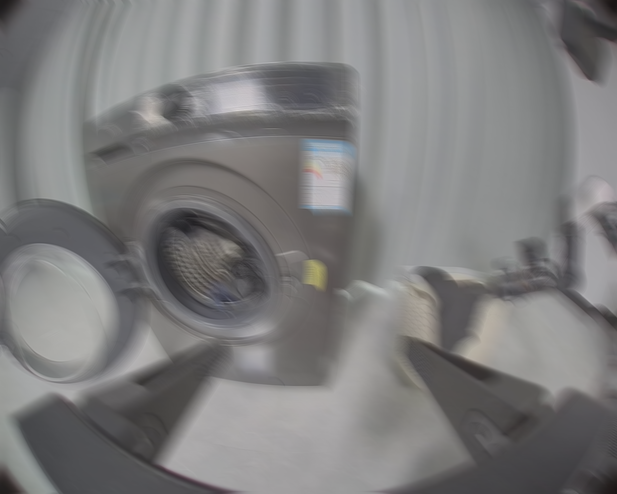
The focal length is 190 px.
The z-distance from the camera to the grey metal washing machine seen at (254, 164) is 28 cm.
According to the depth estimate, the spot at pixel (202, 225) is 65 cm from the camera.
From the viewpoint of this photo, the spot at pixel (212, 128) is 25 cm away.
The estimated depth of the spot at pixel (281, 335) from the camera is 43 cm.
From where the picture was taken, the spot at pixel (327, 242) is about 33 cm away.
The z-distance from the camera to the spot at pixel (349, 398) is 52 cm.
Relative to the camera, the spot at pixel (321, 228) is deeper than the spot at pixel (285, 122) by 7 cm.
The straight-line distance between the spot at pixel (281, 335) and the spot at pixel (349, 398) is 37 cm.
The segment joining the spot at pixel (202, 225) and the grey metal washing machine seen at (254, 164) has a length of 49 cm.
